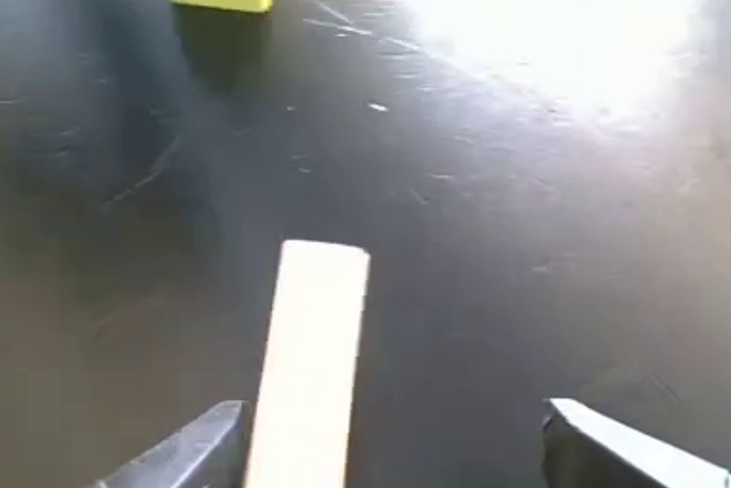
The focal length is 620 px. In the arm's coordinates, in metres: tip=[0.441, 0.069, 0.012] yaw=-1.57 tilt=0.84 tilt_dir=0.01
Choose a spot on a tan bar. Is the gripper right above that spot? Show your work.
Tan bar: pixel (301, 424)
Spot straight below the gripper: (397, 449)
Offset right in the picture: about -0.016 m
Offset up in the picture: about -0.004 m
Picture right, in the arm's axes = (cos(yaw), sin(yaw)) = (cos(-1.57), sin(-1.57)) = (0.001, -1.000)
Picture up, in the arm's axes = (-sin(yaw), cos(yaw)) = (1.000, 0.001)
Move = offset right * picture right + offset up * picture up = -0.016 * (0.001, -1.000) + (-0.004) * (1.000, 0.001) = (-0.004, 0.016) m
New position = tip + move = (0.441, 0.069) + (-0.004, 0.016) = (0.437, 0.085) m
Distance to move = sqrt((-0.004)^2 + 0.016^2) = 0.016 m
Lined up (within 0.02 m)? 0.016 < 0.02, so yes
